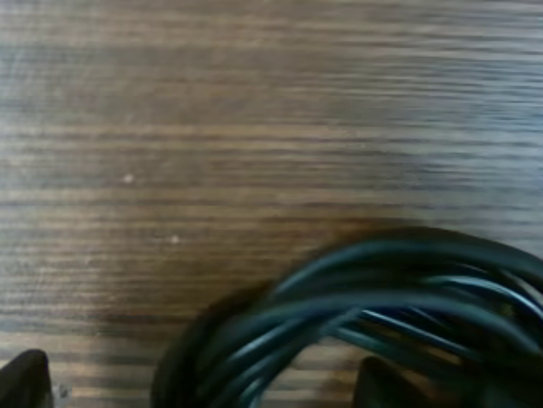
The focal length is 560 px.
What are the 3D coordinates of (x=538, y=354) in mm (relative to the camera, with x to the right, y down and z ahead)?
(52, 29, 116)

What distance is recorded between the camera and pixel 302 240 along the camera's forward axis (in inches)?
4.56

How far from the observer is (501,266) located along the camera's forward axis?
11.6 centimetres

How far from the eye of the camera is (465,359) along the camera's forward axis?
0.386ft

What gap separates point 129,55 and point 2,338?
6.3cm

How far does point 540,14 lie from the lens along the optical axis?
0.114 m

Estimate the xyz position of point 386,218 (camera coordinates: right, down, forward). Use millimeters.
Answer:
(23, 3, 118)

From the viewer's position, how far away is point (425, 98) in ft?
0.374

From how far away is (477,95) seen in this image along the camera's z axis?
116 mm

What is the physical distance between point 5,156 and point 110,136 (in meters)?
0.020

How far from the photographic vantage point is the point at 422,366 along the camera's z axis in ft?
0.388

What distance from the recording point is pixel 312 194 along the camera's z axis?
0.375 ft

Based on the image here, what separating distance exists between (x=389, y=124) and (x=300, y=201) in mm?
23

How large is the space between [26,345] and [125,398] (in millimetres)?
24

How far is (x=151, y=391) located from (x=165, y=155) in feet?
0.163

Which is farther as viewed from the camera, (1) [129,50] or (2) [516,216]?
(2) [516,216]

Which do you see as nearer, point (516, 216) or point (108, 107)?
point (108, 107)

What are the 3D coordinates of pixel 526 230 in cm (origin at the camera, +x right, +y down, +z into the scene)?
(5.4, 0.6, 12.4)

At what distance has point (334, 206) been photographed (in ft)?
0.379
